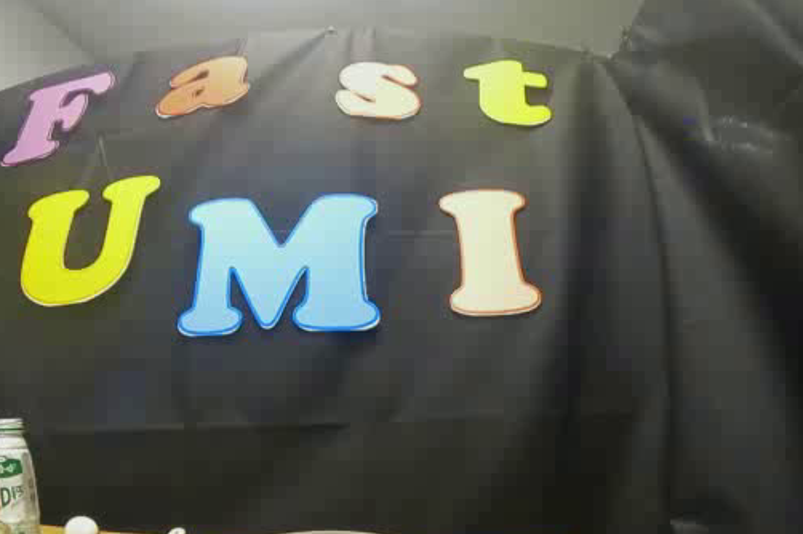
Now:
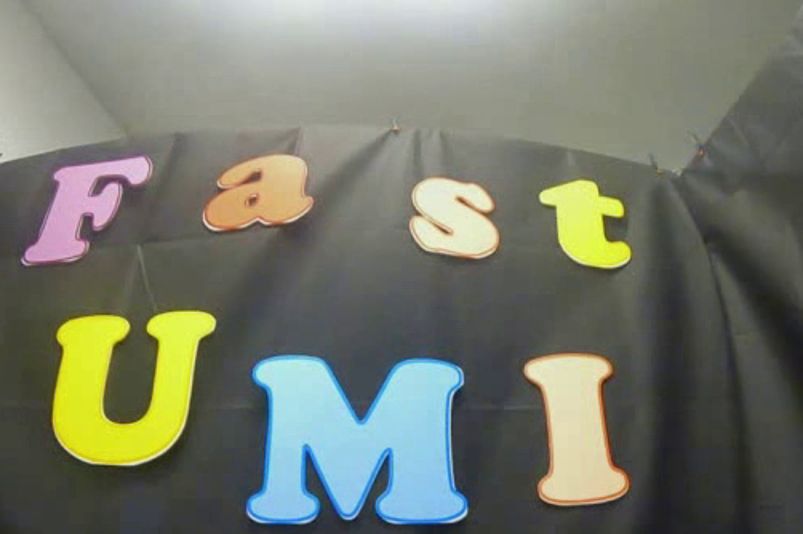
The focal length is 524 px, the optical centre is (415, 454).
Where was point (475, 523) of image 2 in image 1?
[388, 332]
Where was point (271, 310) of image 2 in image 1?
[209, 170]
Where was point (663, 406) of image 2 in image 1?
[579, 234]
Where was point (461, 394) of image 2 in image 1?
[375, 220]
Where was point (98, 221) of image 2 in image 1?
[66, 124]
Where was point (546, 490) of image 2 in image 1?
[457, 301]
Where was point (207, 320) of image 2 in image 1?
[152, 181]
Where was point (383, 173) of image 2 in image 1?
[316, 62]
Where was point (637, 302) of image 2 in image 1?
[556, 152]
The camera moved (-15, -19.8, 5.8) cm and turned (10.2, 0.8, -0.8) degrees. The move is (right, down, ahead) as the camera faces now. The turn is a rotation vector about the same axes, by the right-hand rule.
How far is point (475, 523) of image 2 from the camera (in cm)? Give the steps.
Same point in image 1: (388, 332)
Lens distortion: too large to triangulate
Depth by eye ≈ 80.4 cm
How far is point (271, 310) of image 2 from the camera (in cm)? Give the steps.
Same point in image 1: (209, 170)
Lens distortion: too large to triangulate
Depth by eye ≈ 82.7 cm
